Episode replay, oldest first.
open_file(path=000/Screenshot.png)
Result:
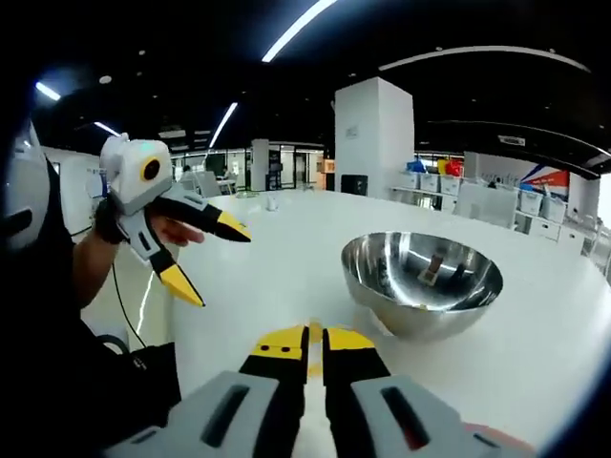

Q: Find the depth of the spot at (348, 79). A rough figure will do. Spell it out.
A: nine feet
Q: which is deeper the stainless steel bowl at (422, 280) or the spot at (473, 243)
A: the spot at (473, 243)
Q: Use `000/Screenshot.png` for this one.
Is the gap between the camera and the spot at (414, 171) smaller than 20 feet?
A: yes
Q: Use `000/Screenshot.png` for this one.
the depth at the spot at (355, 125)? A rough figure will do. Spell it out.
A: ten feet
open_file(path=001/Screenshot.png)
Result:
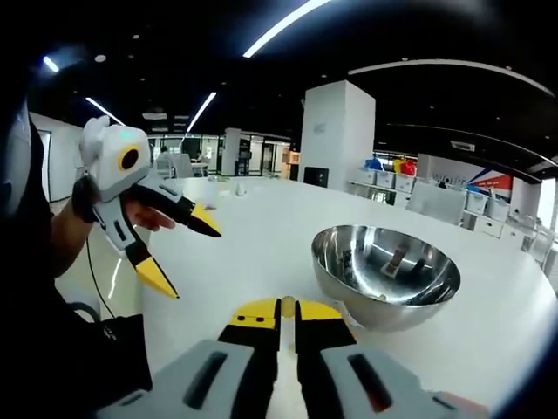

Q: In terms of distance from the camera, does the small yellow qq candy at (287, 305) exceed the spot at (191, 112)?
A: no
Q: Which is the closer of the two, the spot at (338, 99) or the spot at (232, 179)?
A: the spot at (232, 179)
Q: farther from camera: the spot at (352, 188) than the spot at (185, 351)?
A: yes
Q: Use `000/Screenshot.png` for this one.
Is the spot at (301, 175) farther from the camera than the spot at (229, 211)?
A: yes
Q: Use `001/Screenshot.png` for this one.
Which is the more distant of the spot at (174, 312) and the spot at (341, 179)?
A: the spot at (341, 179)
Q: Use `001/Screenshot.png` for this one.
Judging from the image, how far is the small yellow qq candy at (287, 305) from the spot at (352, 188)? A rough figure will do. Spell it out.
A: ten feet
